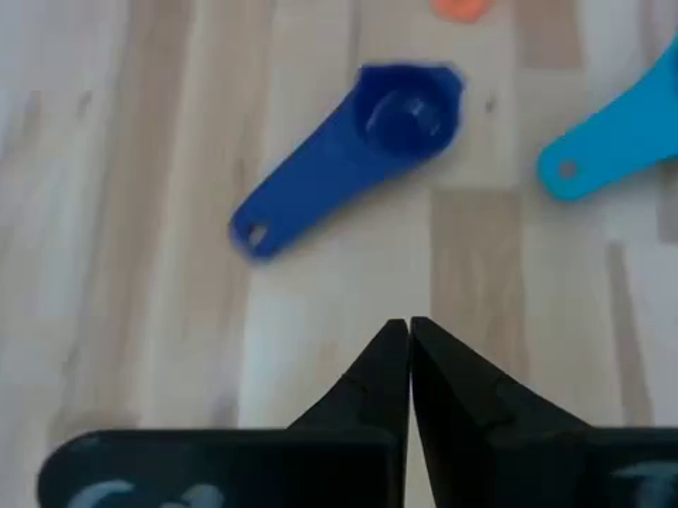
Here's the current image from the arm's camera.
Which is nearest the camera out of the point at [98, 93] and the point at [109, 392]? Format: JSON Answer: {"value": "point at [109, 392]"}
